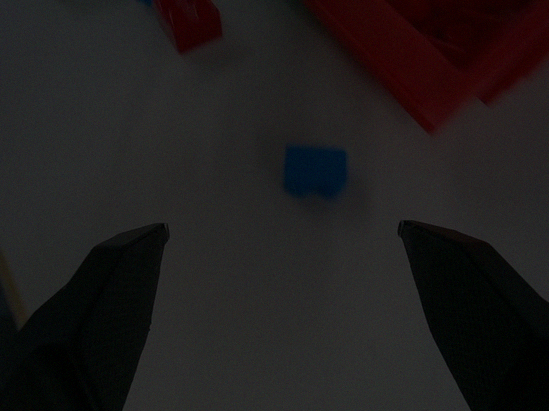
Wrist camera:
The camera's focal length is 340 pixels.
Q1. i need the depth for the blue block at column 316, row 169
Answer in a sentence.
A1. It's roughly 0.167 metres from the lens.

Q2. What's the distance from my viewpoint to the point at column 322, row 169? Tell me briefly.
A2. Looks like 0.167 metres.

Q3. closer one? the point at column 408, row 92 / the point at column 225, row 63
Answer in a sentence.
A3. The point at column 408, row 92 is nearer.

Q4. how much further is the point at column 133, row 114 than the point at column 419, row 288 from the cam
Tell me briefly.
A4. 0.110 metres, approximately.

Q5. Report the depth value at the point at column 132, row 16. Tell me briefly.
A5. Roughly 0.234 metres from the viewpoint.

